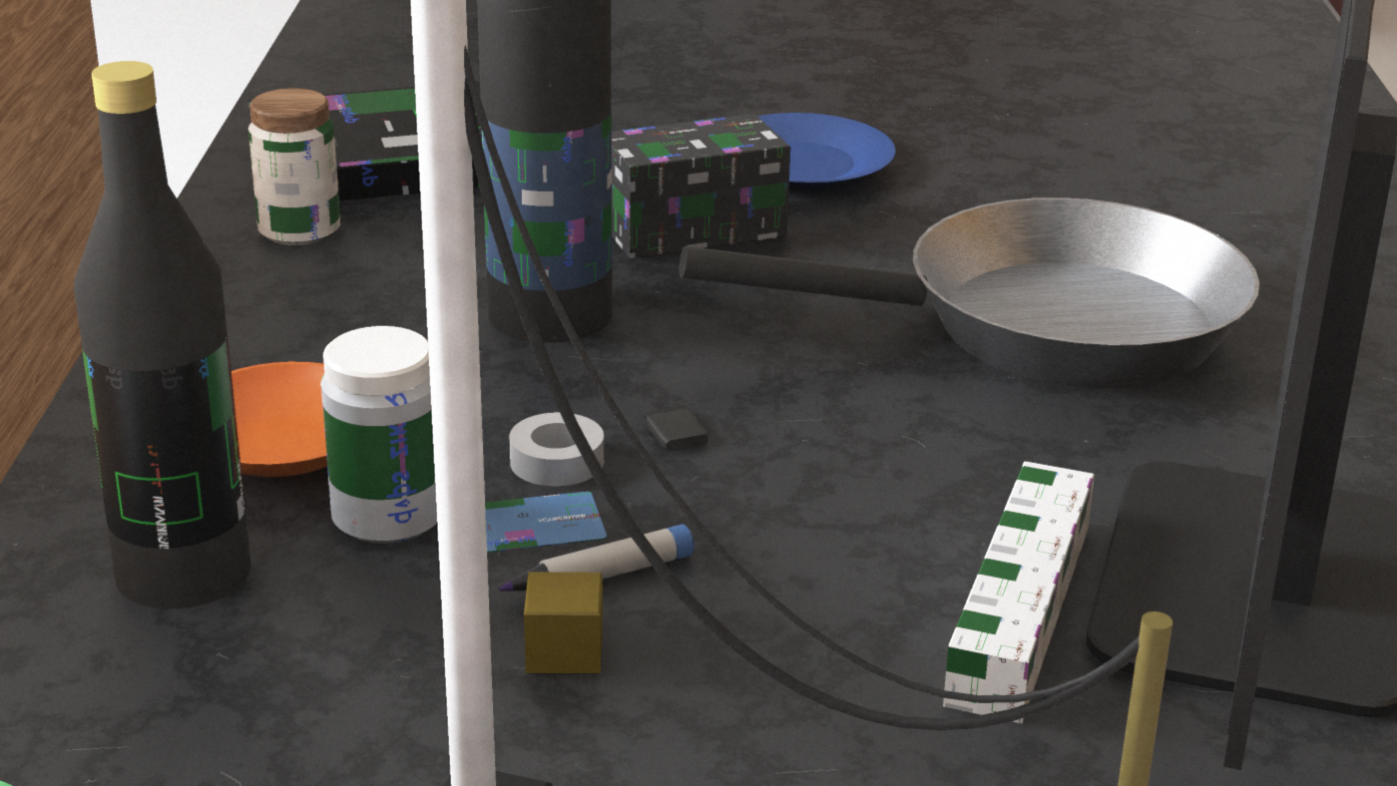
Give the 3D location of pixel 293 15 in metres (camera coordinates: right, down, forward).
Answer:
(-0.395, -0.369, 2.057)

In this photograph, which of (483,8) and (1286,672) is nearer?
(1286,672)

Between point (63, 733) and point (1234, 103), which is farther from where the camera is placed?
point (1234, 103)

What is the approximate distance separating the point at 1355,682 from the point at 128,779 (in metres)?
0.634

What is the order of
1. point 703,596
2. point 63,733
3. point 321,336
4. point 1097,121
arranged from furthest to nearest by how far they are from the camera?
point 1097,121 → point 321,336 → point 703,596 → point 63,733

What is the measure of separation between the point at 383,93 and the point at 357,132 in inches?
3.54

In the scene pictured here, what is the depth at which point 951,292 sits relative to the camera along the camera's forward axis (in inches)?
60.06

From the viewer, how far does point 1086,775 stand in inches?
41.55

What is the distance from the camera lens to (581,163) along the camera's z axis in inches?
55.20

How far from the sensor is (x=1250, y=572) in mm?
1202

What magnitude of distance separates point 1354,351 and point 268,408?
67.2 cm

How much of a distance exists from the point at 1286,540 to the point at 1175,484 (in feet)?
0.441

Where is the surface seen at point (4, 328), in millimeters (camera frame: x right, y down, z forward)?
(-728, -68, 2207)

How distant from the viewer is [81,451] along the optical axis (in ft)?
4.326

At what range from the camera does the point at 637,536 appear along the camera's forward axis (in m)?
0.891

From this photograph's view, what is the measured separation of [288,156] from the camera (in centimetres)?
155.0

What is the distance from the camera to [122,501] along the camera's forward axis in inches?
44.96

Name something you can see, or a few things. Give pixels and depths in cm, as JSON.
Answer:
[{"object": "cube", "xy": [564, 622], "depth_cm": 110.6}]
